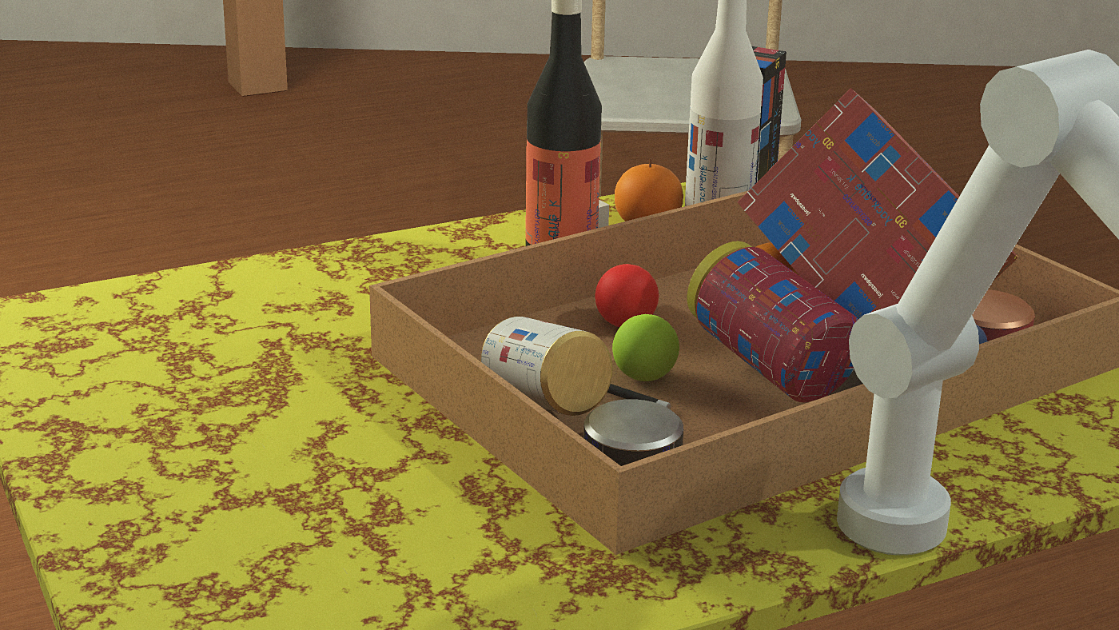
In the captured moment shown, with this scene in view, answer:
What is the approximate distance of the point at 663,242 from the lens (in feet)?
5.856

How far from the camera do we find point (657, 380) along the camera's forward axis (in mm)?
1593

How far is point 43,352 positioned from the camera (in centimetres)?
162.8

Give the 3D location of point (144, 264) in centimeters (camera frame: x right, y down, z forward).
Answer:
(-93.0, -11.4, 381.8)

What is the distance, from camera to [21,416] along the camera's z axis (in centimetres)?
151.5

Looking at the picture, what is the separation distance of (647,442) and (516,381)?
0.137 meters

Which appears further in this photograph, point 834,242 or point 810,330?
point 834,242

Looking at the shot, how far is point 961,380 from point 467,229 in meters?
0.634

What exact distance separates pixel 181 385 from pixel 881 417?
650mm

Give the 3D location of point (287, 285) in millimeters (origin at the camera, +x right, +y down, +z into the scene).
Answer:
(-283, -31, 1775)

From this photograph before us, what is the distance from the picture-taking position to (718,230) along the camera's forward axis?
1824 millimetres

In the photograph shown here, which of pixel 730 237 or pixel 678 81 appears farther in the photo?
pixel 678 81

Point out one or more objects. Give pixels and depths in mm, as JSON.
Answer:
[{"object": "bottle", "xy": [563, 137], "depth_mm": 1706}]

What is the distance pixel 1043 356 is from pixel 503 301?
20.42 inches

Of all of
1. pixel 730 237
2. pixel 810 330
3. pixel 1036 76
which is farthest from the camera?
pixel 730 237

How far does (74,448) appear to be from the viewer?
146.8cm

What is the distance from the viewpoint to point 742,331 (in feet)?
4.838

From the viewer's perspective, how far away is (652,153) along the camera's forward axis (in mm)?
4515
